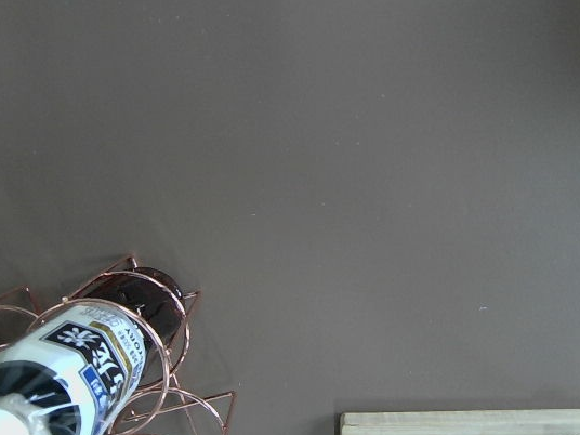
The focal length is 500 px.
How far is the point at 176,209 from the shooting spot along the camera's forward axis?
0.376 meters

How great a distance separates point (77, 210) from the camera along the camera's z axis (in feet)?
1.241

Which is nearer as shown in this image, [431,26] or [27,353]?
[27,353]

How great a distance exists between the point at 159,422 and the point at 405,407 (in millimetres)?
203

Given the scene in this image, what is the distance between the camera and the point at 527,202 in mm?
370

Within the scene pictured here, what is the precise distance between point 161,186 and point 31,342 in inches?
6.70

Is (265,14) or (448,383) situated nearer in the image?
(265,14)

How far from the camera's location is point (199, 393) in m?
0.408

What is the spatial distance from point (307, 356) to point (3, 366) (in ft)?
0.772

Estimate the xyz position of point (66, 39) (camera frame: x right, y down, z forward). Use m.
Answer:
(-0.157, -0.125, 0.352)

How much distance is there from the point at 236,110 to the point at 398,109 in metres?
0.116

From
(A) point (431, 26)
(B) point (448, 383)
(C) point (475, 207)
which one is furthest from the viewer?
(B) point (448, 383)

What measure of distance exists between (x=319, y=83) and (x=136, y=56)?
0.130 m

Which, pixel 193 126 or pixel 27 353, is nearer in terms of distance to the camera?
pixel 27 353

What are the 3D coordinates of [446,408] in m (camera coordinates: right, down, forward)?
(0.127, 0.156, 0.406)

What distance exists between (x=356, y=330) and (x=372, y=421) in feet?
0.246

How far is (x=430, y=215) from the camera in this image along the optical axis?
373 millimetres

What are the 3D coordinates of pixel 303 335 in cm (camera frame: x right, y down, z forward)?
(1.1, 9.4, 39.5)

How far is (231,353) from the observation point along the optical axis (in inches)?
15.75

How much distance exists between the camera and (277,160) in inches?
14.44

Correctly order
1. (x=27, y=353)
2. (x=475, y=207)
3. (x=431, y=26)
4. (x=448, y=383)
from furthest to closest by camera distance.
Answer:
(x=448, y=383) → (x=475, y=207) → (x=431, y=26) → (x=27, y=353)

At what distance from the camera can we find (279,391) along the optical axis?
40.6 cm

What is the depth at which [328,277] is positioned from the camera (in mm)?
385
